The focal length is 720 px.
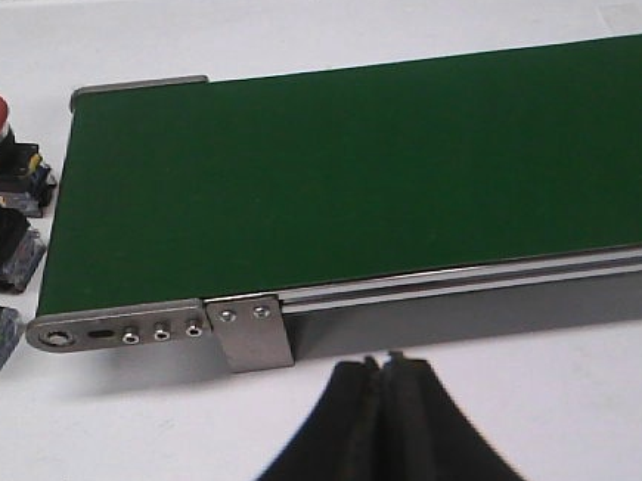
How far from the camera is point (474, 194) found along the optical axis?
1.183 ft

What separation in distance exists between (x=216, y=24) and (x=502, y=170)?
299 millimetres

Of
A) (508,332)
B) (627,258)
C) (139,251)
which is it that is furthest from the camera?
(508,332)

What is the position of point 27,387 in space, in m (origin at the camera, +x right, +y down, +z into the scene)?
(-0.155, 0.078, 0.401)

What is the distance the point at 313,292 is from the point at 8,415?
179mm

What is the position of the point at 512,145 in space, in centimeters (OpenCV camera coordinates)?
(10.2, -5.1, 37.8)

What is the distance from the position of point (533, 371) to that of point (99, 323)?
8.56 inches

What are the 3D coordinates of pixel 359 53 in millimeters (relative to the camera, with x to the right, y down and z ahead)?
(29, -139, 540)

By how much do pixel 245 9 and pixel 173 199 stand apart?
10.30 inches

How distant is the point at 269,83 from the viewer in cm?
42.4

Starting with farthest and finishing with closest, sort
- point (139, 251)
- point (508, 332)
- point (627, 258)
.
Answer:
point (508, 332), point (139, 251), point (627, 258)

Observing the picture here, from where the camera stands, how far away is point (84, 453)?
37.6cm

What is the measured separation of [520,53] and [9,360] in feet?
1.101

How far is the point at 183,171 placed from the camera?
38.8 cm

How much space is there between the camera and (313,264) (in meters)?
0.344

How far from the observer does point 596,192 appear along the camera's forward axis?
354mm

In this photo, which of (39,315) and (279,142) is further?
(279,142)

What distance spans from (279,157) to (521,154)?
0.420ft

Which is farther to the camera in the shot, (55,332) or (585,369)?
(585,369)

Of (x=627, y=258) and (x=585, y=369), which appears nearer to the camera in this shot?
(x=627, y=258)

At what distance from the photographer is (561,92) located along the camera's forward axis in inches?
15.68

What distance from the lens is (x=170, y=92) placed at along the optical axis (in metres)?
0.426

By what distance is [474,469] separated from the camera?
79 millimetres
